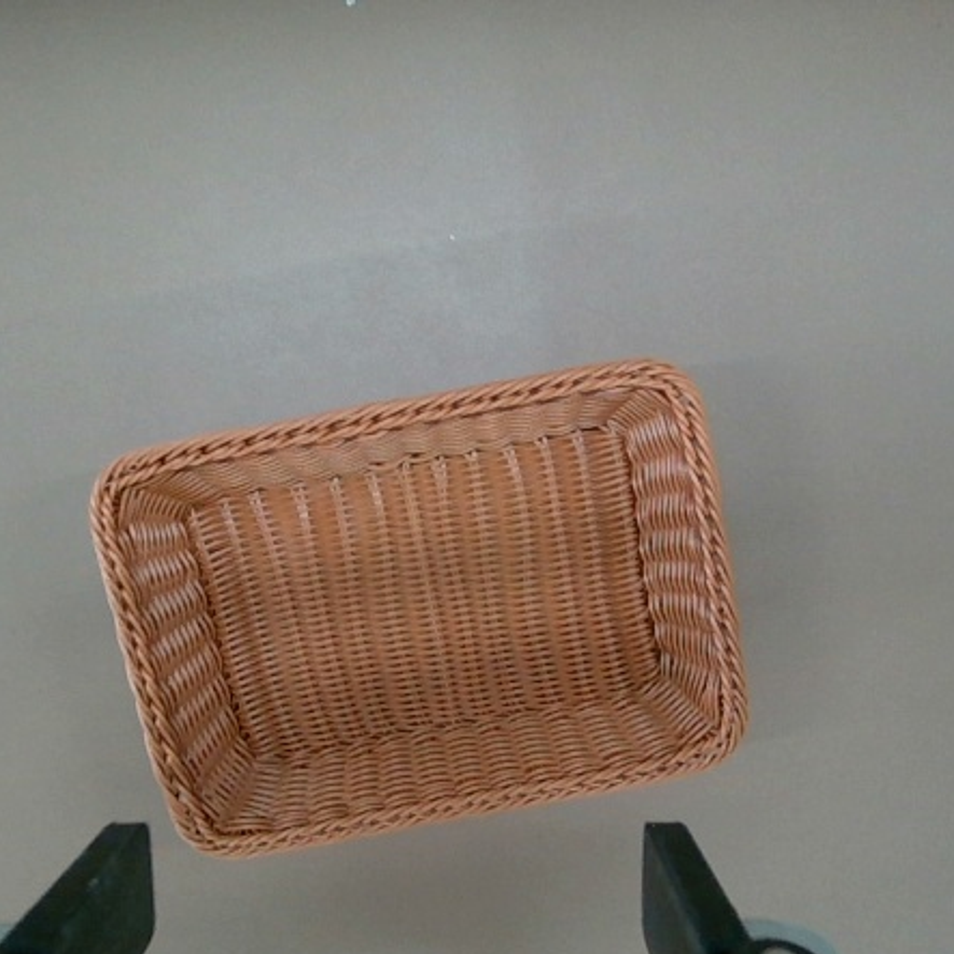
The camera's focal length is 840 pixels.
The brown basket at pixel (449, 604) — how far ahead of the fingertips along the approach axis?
Around 332 millimetres.
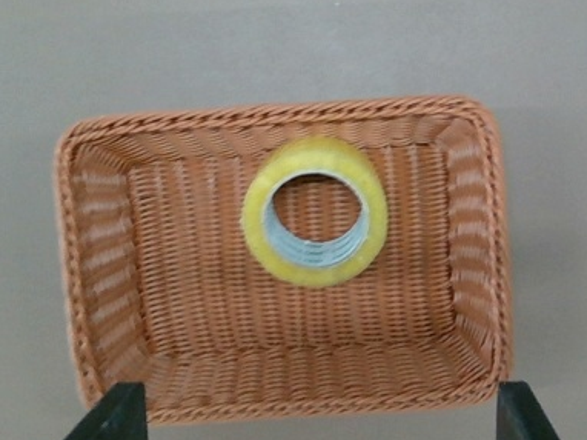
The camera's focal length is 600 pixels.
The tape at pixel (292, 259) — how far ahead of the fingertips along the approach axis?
Around 289 millimetres.
